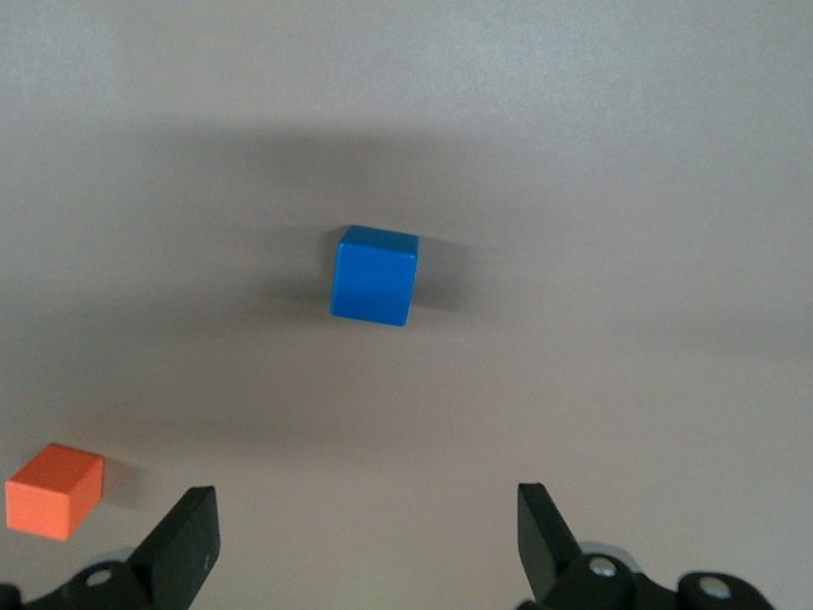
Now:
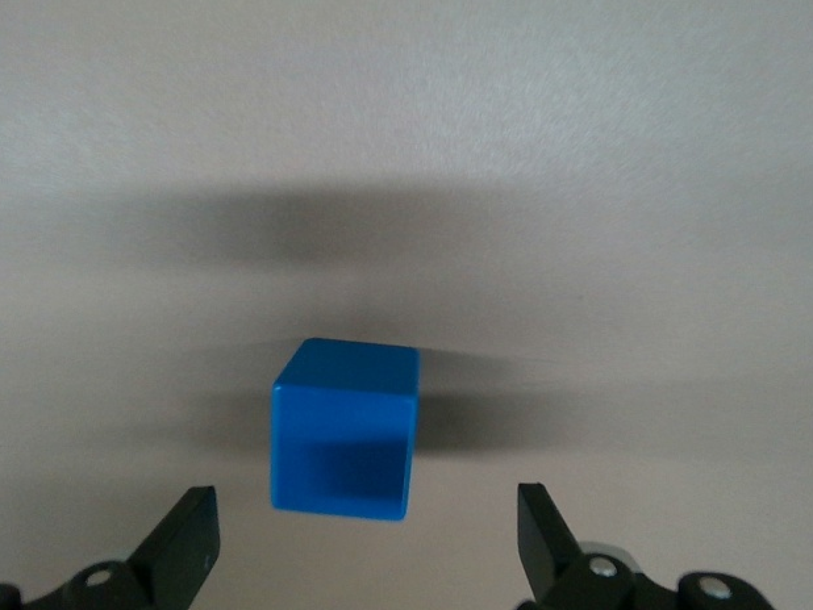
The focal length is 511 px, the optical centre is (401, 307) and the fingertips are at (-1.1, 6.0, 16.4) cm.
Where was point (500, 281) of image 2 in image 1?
[474, 197]
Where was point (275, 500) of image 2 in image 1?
[333, 308]
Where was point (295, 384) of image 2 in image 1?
[351, 243]
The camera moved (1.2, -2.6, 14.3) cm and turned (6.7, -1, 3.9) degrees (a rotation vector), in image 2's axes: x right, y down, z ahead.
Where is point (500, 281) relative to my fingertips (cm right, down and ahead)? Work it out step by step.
In image 1: (474, 197)
Lens distortion: small
Corrected for the turn = (474, 197) rotated by (-6.7, 1, -3.9) degrees = (476, 253)
Shift in y = 253 - 281 = -28 px
Pixels from centre = 253 - 307 = -54 px
Depth = (focal length × move down - pixels from centre × move ahead) / shift = (511 × (-2.6) - (-54) × 14.3) / (-28) = (-1328.6 - (-772.2)) / (-28) = -556.4 / (-28) = 19.9 cm
Right of the camera = (x - centre x) × depth / focal length = (500 - 401) × 19.9 / 511 = 3.9 cm
Down from the camera = (y - centre y) × depth / focal length = (281 - 307) × 19.9 / 511 = -1.0 cm
Offset = (right, down, depth) - fingertips = (3.9, -1.0, 19.9) - (-1.1, 6.0, 16.4) = (5.0, -7.0, 3.5) cm
Would the fingertips close on that exact spot? no
